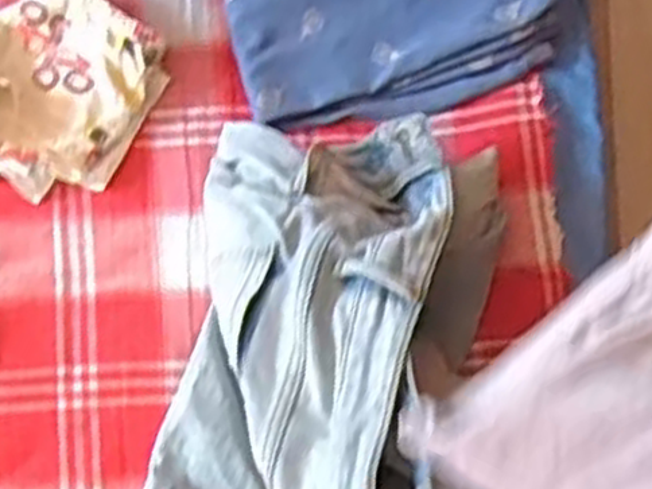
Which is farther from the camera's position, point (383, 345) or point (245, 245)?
point (245, 245)

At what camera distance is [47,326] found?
29.58 inches

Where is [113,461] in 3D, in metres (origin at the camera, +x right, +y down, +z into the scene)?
(-0.162, 0.165, 0.722)

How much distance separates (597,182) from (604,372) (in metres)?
0.409

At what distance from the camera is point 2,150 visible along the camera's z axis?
76.8cm

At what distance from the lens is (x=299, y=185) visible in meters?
0.669

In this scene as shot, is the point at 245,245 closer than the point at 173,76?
Yes

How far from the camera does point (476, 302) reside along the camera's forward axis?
0.726 m

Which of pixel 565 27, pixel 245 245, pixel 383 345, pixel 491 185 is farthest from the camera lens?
pixel 565 27

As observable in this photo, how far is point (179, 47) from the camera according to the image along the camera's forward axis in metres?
0.828

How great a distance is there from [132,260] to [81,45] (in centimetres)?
17.7

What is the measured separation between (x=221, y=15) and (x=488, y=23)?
0.217 m

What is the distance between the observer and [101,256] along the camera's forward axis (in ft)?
2.523

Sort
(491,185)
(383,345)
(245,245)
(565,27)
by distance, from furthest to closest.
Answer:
(565,27), (491,185), (245,245), (383,345)

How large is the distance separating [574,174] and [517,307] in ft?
0.417

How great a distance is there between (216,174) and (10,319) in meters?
0.204

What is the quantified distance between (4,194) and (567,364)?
498 mm

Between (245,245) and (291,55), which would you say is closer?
(245,245)

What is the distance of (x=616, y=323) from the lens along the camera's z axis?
43.0cm

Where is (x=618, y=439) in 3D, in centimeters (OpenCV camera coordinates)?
(13.7, 9.2, 45.7)

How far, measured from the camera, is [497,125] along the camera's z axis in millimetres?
812

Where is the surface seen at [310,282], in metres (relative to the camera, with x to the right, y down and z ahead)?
(-0.010, 0.025, 0.616)

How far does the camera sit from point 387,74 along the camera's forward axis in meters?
0.821
